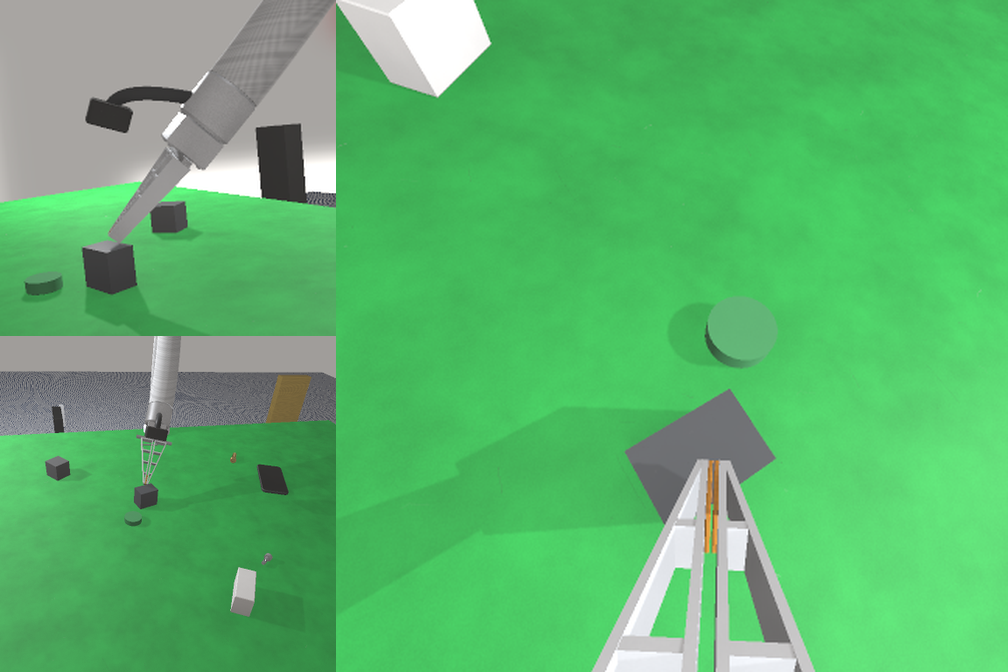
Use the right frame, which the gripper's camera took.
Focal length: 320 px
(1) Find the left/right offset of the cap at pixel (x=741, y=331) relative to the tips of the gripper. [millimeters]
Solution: Maybe 13 mm to the right.
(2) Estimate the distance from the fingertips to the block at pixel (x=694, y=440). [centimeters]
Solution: The gap is 1.6 cm.
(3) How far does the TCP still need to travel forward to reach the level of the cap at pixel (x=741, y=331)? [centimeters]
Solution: Roughly 8.1 cm ahead of the tips.
